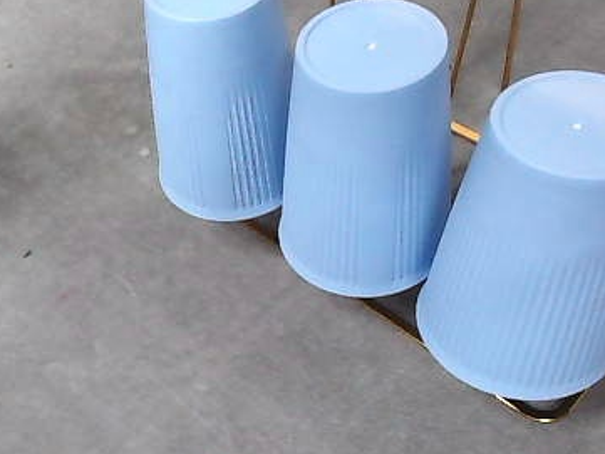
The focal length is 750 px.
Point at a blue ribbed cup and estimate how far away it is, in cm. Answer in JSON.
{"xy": [528, 290], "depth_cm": 24.8}
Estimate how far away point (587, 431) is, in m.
0.336
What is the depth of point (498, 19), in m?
0.486
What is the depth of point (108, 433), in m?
0.378
